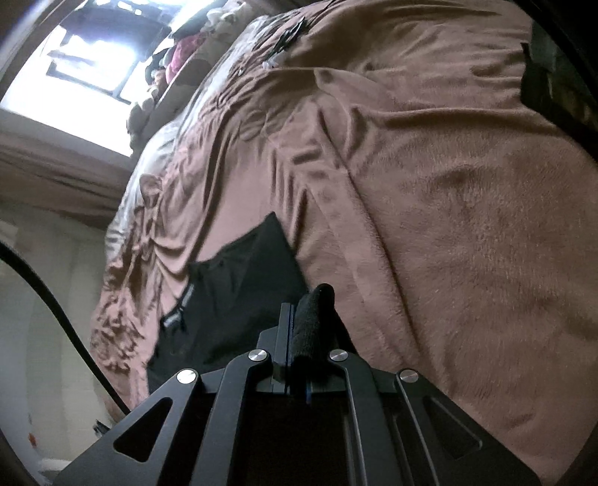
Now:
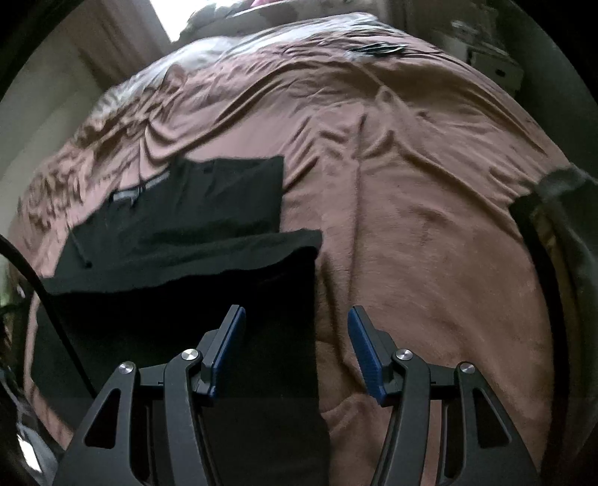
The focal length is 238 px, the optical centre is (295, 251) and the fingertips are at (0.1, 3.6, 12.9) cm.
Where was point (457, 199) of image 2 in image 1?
[469, 135]
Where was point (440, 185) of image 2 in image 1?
[441, 131]
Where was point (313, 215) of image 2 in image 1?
[336, 262]
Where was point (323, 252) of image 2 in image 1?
[366, 303]
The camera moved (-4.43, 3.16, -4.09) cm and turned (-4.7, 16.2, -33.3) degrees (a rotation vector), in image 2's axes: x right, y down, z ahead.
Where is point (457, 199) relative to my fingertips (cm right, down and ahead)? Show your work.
Match in image 1: (469, 135)
Lens distortion: too large to triangulate
Depth ≈ 20.7 cm
Right of the camera ≈ 17.4 cm
Down from the camera ≈ -5.6 cm
From the fingertips = (right, down, depth) − fingertips = (17.4, -5.6, 20.7) − (0.1, 3.6, 12.9) = (17.3, -9.2, 7.8) cm
If I closed now, would that point be between the fingertips? no
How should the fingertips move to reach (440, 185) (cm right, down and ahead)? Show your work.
Match in image 1: (441, 131)
Lens distortion: too large to triangulate
Depth ≈ 22.1 cm
Right of the camera ≈ 16.2 cm
Down from the camera ≈ -7.4 cm
From the fingertips = (right, down, depth) − fingertips = (16.2, -7.4, 22.1) − (0.1, 3.6, 12.9) = (16.1, -11.0, 9.2) cm
If I closed now, would that point be between the fingertips? no
